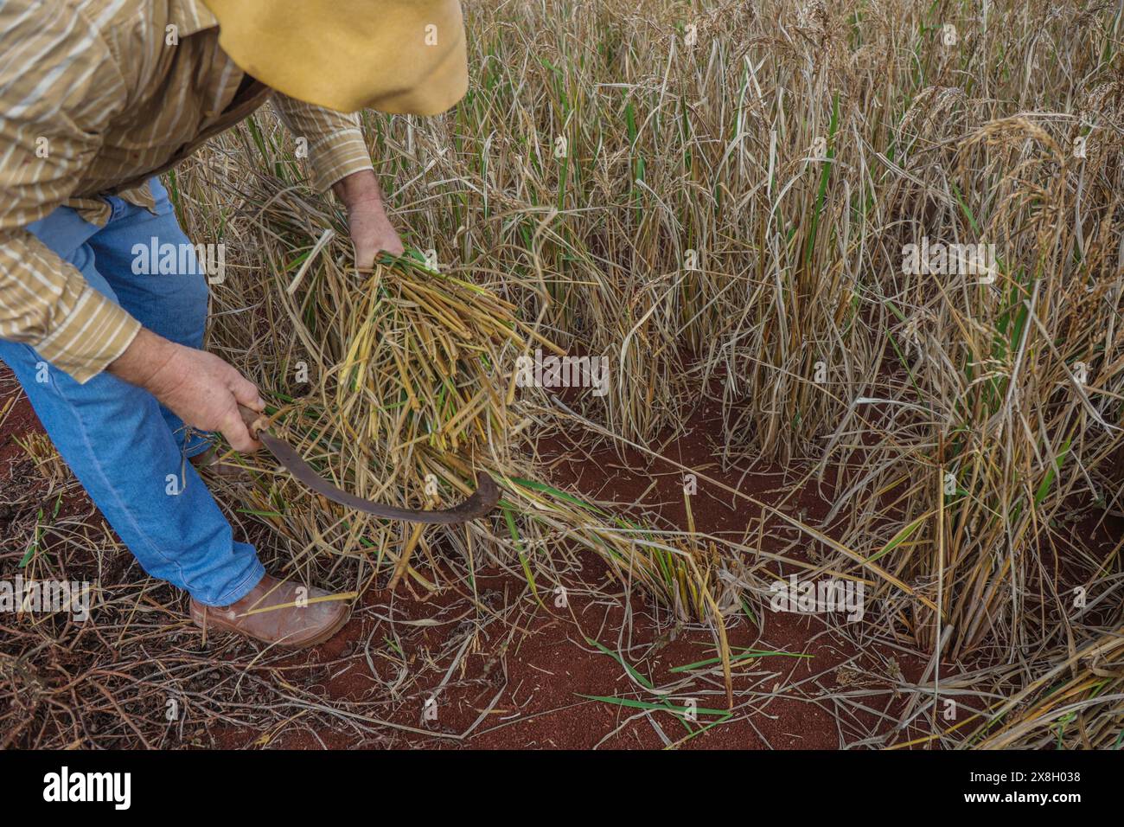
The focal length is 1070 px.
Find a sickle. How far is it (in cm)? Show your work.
Location: (360, 504)
Opposite edges: (250, 434), (483, 516)
Span in pixels = √((483 − 250)² + (516 − 434)²) = 247 px
Physical span ≈ 36.5 cm
Depth = focal length × physical span ÷ span in pixels = 1070 × 36.5 ÷ 247 = 158.1 cm
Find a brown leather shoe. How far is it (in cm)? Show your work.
Location: (277, 618)
Opposite edges: (191, 613), (349, 616)
Span in pixels = √((349 − 191)² + (616 − 613)²) = 158 px
Physical span ≈ 26.8 cm
Depth = focal length × physical span ÷ span in pixels = 1070 × 26.8 ÷ 158 = 181.5 cm
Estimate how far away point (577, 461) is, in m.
2.094
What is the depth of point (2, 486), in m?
2.166
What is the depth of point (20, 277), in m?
1.349
